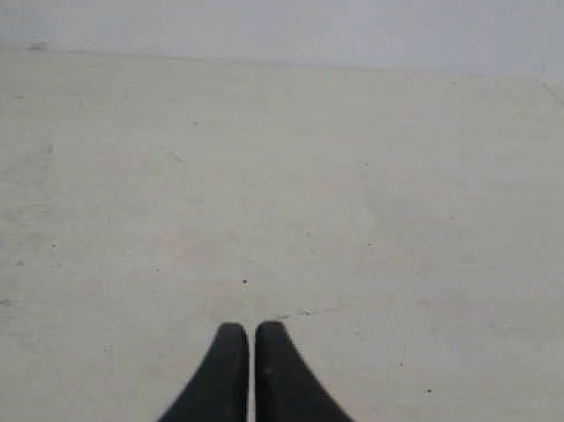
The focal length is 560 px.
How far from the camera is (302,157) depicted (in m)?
0.504

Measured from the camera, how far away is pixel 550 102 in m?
0.648

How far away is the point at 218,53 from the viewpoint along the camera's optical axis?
0.651 meters

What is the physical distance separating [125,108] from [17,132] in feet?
0.339

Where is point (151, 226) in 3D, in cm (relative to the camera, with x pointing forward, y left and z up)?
(40.6, 9.6, -1.1)

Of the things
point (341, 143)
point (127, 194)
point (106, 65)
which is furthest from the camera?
point (106, 65)

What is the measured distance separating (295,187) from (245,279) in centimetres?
11.8

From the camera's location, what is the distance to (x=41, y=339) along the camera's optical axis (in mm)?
316

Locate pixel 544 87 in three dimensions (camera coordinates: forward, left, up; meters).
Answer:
(0.684, -0.310, 0.146)

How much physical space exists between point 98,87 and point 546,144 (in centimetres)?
45.4

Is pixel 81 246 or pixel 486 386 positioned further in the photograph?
pixel 81 246

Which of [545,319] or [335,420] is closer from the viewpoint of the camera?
[335,420]

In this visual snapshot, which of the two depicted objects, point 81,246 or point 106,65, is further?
point 106,65

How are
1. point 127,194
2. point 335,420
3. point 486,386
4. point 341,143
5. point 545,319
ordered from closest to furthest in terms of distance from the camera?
point 335,420 < point 486,386 < point 545,319 < point 127,194 < point 341,143

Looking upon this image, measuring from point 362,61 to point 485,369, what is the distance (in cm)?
42.7

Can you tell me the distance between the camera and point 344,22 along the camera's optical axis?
634 millimetres

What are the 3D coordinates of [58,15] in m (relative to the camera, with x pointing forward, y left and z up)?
(0.616, 0.248, 0.217)

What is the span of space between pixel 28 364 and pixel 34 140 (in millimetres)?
247

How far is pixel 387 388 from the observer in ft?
1.029

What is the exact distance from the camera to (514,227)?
446mm

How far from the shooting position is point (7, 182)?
0.432m

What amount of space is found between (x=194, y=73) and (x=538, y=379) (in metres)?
0.463

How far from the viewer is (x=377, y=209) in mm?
449
